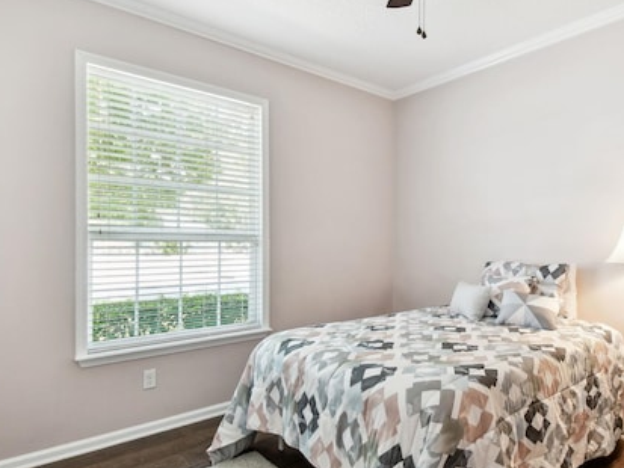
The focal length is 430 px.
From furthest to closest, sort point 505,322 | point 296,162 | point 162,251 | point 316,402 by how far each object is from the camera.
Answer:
point 296,162, point 162,251, point 505,322, point 316,402

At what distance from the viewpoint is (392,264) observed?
4286 millimetres

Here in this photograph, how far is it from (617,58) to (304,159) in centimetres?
238

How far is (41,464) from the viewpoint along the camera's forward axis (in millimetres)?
2578

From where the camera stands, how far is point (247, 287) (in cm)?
339

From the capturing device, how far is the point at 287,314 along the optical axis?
11.7 feet

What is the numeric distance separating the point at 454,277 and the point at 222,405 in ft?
7.01

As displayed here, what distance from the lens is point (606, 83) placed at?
2.67 metres

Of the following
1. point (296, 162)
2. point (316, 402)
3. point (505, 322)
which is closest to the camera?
point (316, 402)

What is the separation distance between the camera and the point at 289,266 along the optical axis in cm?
359

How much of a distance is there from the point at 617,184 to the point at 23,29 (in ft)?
12.0

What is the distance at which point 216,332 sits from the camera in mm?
3222

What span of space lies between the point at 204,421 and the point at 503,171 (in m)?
2.92

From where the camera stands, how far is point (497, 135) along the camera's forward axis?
3.35 m

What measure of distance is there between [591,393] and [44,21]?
11.9 ft

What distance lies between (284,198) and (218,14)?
1.37 m

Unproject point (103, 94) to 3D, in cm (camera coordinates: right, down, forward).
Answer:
(-125, -85, 285)

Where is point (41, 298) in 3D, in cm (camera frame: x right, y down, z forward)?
(-150, 37, 264)

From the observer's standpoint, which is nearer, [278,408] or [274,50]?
[278,408]

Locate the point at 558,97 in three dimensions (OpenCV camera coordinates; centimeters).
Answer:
(180, -99, 294)

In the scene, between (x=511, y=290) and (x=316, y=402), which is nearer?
(x=316, y=402)

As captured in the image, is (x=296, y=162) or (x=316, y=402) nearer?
(x=316, y=402)

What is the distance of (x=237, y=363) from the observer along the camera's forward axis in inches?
130
